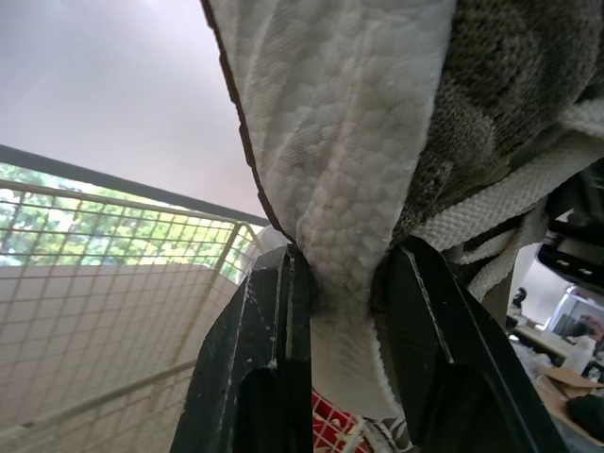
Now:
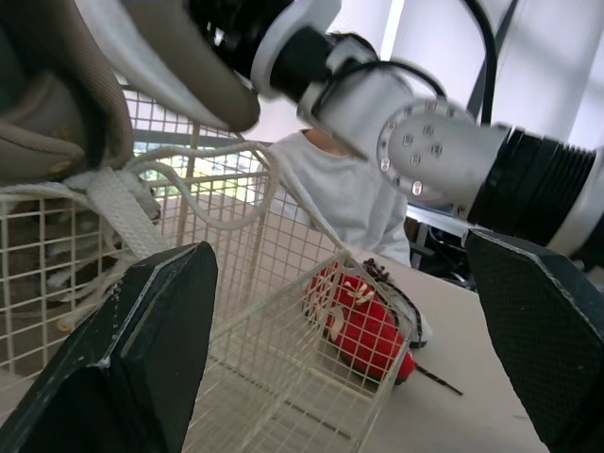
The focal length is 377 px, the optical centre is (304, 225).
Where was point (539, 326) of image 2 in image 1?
on the gripper
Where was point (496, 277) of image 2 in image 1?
on the gripper
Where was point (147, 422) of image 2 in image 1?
on the gripper
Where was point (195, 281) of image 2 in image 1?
on the gripper
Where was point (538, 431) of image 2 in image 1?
on the gripper
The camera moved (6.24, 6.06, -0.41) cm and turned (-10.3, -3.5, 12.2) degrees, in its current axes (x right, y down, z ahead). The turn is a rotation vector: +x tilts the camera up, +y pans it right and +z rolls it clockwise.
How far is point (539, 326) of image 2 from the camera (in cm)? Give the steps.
Same point in image 1: it moves with the camera, so can't triangulate
Estimated depth ≈ 6.9 cm
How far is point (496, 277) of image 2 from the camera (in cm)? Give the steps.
Same point in image 1: it moves with the camera, so can't triangulate
Estimated depth ≈ 8.4 cm
